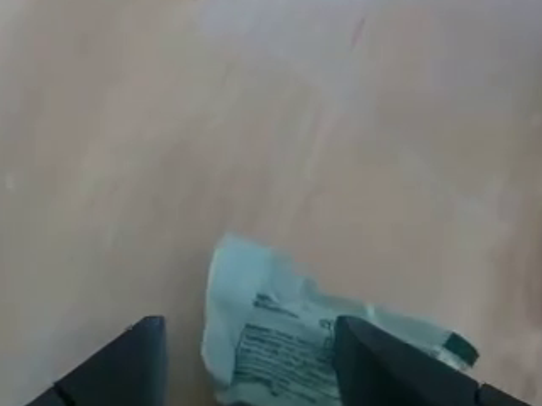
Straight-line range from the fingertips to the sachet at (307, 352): 0.009 metres.
